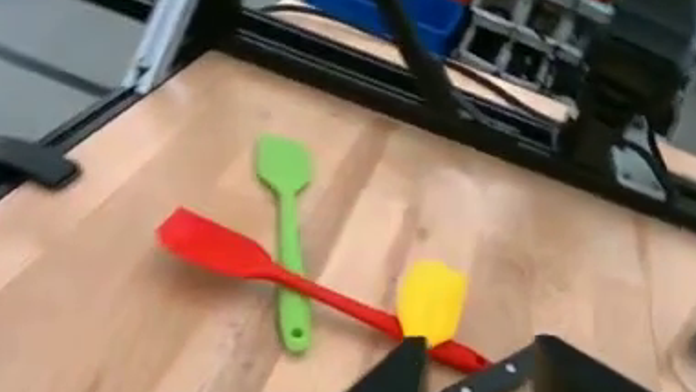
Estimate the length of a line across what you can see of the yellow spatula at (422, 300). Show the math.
Real span ≈ 3.9 cm
Opposite edges: (397, 292), (460, 313)
Apparent span = √((460 − 397)² + (313 − 292)²) = 66 px
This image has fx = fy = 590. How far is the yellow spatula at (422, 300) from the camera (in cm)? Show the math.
Depth = focal length × real span ÷ apparent span = 590 × 3.9 ÷ 66 = 34.9 cm
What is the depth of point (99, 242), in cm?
33.3
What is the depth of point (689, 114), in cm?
325.3
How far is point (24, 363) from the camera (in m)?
0.27
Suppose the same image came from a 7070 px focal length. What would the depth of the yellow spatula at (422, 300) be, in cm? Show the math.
Depth = focal length × real span ÷ apparent span = 7070 × 3.9 ÷ 66 = 417.8 cm
